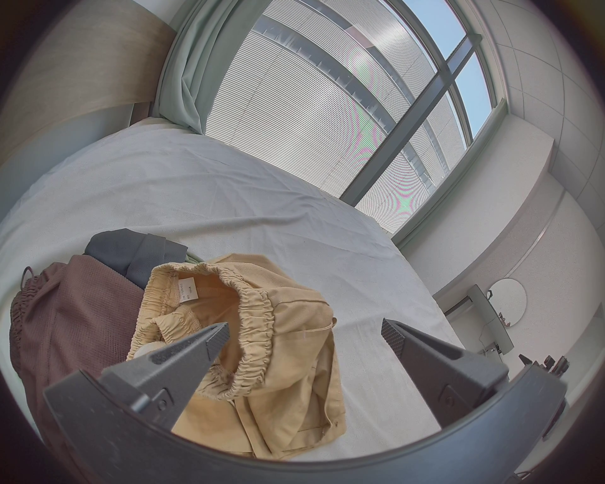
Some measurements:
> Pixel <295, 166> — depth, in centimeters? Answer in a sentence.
The z-distance from the camera to pixel <295, 166> is 112.7 centimeters.
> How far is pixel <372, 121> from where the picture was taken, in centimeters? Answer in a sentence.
The z-distance from the camera to pixel <372, 121> is 101.4 centimeters.
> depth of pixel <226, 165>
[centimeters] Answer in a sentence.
The distance between the lens and pixel <226, 165> is 59.3 centimeters.
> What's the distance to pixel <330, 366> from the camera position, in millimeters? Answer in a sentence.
Relative to the camera, pixel <330, 366> sits at a depth of 181 millimeters.
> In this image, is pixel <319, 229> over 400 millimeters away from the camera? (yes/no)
Yes.
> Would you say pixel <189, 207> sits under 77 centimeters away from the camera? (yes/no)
Yes.
